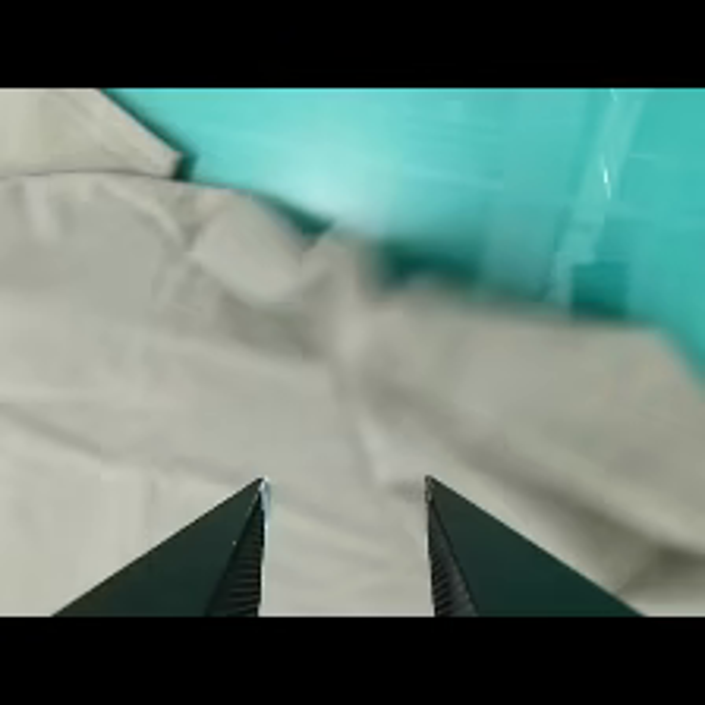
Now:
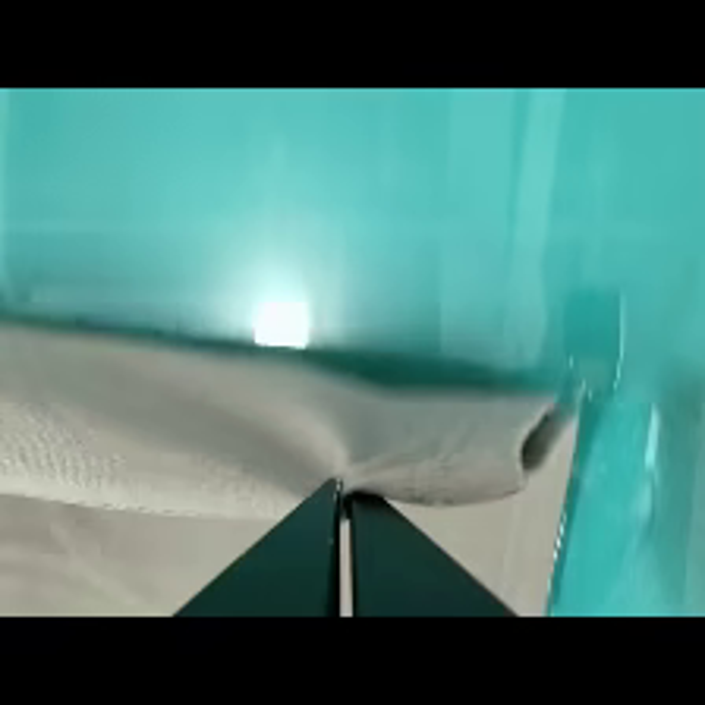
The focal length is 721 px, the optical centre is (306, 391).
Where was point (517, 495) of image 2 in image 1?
out of view
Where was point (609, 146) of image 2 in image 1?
out of view
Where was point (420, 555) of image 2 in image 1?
on the gripper
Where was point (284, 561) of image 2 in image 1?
on the gripper
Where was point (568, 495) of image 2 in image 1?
out of view
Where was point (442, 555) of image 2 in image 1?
on the gripper
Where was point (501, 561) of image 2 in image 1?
out of view
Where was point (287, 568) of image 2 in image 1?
on the gripper
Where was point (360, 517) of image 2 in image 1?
on the gripper
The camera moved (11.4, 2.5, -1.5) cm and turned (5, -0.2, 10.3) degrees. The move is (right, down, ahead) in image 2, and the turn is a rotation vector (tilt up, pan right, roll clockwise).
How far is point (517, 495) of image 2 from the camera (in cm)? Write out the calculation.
Match in image 1: out of view, so can't triangulate
Depth ≈ 27.7 cm
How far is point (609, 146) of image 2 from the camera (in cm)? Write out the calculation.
Match in image 1: out of view, so can't triangulate
Depth ≈ 25.5 cm
